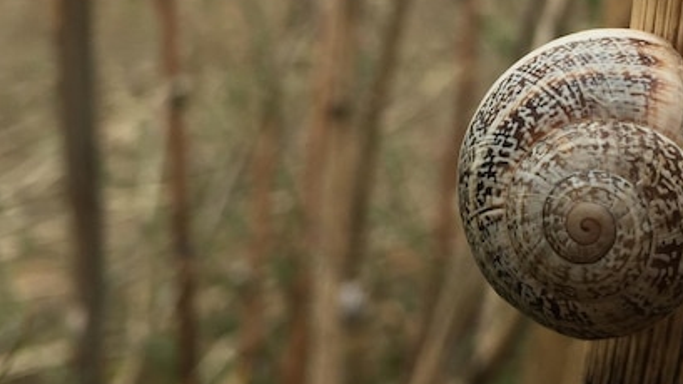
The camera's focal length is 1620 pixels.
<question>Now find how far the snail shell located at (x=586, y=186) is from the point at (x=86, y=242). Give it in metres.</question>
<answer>Roughly 0.101 metres.</answer>
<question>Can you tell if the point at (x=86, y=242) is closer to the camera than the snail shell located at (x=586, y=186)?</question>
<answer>No.</answer>
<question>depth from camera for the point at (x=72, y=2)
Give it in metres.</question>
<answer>Its depth is about 0.221 metres.</answer>
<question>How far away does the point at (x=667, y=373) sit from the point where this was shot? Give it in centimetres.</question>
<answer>Approximately 14.5 centimetres.</answer>
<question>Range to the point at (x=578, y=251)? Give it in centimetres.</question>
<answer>Somewhere near 15.8 centimetres.</answer>
